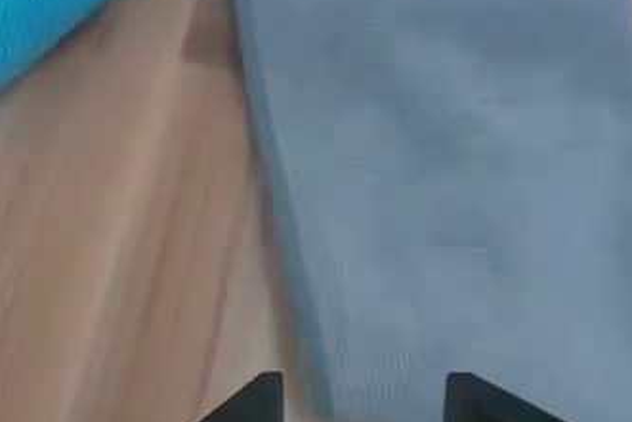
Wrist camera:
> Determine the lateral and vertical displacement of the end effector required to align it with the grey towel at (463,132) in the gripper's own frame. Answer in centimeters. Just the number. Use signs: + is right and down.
+3.9, -3.3
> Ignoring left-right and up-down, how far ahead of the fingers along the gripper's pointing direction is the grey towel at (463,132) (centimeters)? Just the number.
10.9
